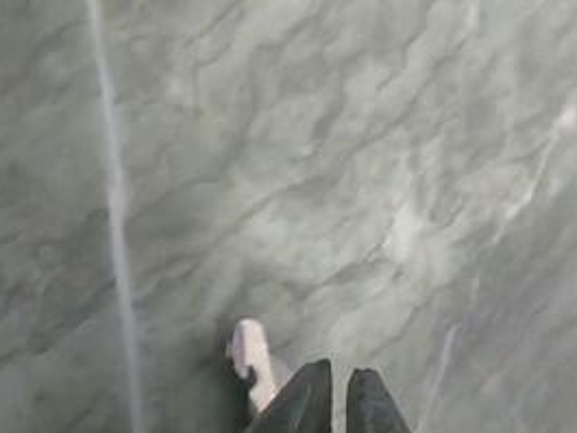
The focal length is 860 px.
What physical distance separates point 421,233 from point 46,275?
0.287 ft

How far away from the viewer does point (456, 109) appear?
0.20 m

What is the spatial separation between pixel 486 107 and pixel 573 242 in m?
0.05

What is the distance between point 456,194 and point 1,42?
10.8 cm

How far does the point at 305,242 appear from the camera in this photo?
0.17m

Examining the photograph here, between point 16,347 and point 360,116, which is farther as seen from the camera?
point 360,116

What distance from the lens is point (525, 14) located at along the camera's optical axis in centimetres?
21.6

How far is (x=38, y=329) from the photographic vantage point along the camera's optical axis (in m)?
0.14

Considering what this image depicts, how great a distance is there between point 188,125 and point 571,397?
5.63 inches

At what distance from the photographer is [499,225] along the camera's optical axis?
211 millimetres

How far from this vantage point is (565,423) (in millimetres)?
232

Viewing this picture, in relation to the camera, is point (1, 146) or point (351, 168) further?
point (351, 168)

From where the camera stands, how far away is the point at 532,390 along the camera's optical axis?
8.71 inches

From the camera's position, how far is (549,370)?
0.23 meters

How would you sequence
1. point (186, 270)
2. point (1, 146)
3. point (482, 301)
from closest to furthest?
point (1, 146) → point (186, 270) → point (482, 301)

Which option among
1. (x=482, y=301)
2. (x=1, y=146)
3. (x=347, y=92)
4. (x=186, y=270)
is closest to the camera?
(x=1, y=146)

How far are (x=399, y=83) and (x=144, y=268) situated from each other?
2.87 inches

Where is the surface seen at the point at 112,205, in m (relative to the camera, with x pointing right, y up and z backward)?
(-0.029, 0.002, -0.145)

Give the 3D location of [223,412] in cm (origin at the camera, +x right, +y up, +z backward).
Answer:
(-1.2, -3.7, -15.9)

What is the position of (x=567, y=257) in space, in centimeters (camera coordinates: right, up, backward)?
(7.7, -1.1, -23.0)

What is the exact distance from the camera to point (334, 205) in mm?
176

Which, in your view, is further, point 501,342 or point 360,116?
point 501,342

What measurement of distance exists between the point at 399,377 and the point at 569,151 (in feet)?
0.28
